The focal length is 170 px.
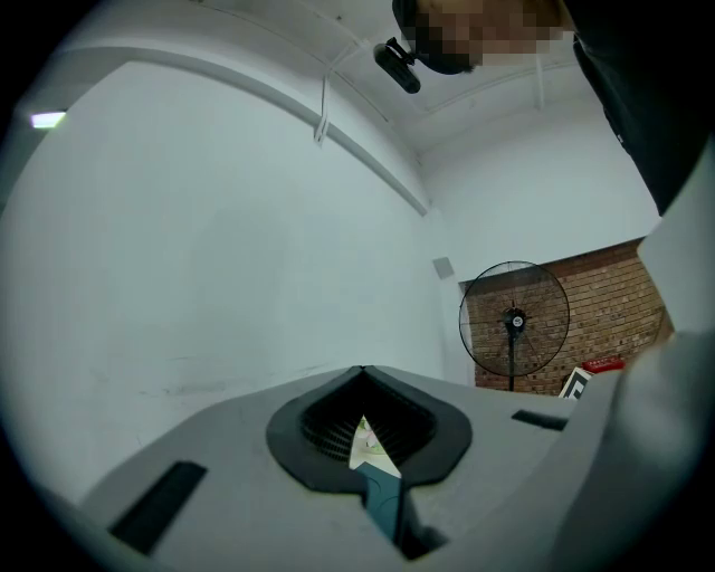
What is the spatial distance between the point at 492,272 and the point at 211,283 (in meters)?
1.80

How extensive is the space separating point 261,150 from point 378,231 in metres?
0.64

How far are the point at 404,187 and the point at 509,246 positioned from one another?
3.467ft

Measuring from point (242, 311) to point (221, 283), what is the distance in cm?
8.4

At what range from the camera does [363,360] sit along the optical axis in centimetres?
62.1

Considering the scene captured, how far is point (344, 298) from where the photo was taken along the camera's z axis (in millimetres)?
612

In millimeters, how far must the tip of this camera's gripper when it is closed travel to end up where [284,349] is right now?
393

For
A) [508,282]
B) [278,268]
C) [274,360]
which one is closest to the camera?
[274,360]

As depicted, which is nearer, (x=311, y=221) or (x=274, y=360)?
(x=274, y=360)

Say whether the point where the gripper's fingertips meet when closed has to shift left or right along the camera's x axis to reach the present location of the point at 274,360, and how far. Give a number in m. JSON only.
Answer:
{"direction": "left", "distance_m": 0.230}

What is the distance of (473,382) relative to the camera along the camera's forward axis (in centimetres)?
130.6

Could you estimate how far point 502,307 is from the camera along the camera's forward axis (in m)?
1.27

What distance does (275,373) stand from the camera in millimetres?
385

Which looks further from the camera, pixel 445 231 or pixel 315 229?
pixel 445 231

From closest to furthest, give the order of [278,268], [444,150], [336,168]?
[278,268], [336,168], [444,150]

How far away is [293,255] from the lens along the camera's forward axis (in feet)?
1.61

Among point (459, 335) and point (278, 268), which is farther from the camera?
point (459, 335)

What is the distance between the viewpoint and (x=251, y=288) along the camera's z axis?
38.7cm

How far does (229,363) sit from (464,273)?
5.598ft

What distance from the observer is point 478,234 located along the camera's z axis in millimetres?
1351

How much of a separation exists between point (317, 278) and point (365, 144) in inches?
36.75

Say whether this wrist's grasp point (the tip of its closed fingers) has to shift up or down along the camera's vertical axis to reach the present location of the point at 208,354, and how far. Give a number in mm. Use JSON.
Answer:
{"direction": "down", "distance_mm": 102}

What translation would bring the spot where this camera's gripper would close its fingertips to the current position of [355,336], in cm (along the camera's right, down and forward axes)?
(-2.0, 14.4, 50.8)

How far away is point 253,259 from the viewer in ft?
1.31

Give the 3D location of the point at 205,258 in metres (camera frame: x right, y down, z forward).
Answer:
(-0.359, -0.060, 0.310)

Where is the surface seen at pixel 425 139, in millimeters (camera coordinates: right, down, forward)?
(796, -1759, 1581)

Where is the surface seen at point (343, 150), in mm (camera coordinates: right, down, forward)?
(-86, -747, 789)
